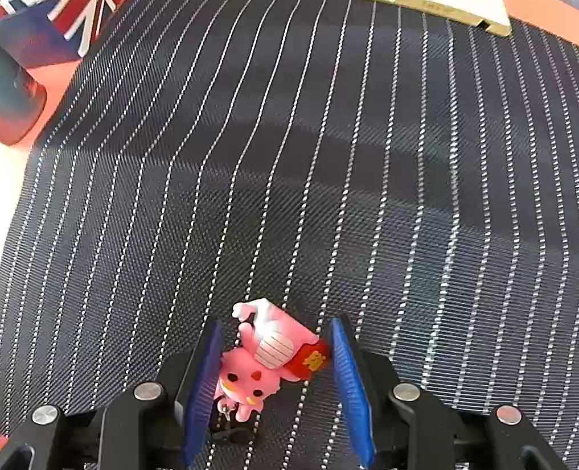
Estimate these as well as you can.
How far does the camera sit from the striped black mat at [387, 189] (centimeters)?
Around 18.3 centimeters.
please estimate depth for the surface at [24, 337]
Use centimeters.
Around 18.7 centimeters.
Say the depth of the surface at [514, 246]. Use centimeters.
Around 17.4 centimeters.
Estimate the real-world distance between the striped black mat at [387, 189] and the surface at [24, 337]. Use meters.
Around 0.257 meters.
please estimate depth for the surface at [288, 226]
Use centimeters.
Around 18.7 centimeters.
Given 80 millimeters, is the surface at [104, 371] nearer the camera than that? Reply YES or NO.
NO.
